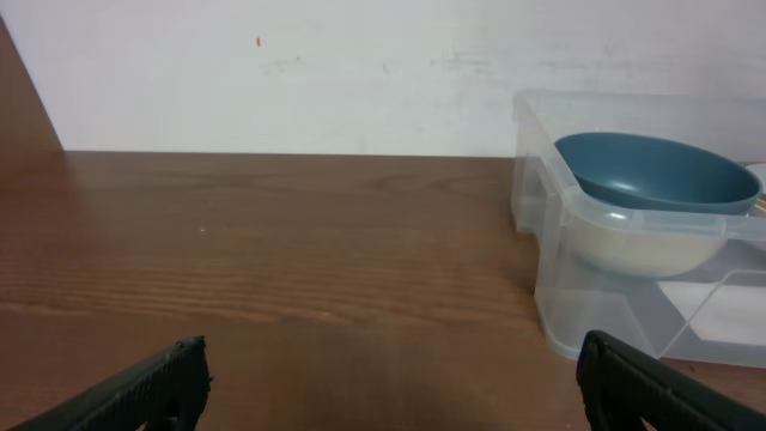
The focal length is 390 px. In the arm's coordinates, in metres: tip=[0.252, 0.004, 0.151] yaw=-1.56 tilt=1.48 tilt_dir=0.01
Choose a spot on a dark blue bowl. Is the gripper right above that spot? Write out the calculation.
Dark blue bowl: pixel (642, 172)
Spot straight below the gripper: below the picture
Error right in the picture: about 0.287 m
Error up in the picture: about 0.324 m
Picture right, in the arm's axes = (cos(yaw), sin(yaw)) = (cos(-1.56), sin(-1.56)) = (0.011, -1.000)
Picture up, in the arm's axes = (-sin(yaw), cos(yaw)) = (1.000, 0.011)
Move = error right * picture right + error up * picture up = 0.287 * (0.011, -1.000) + 0.324 * (1.000, 0.011) = (0.327, -0.283) m
Goal = tip + move = (0.252, 0.004) + (0.327, -0.283) = (0.579, -0.279) m
Distance to move = sqrt(0.327^2 + (-0.283)^2) = 0.432 m
Lined up (within 0.02 m)? 0.432 >= 0.02, so no
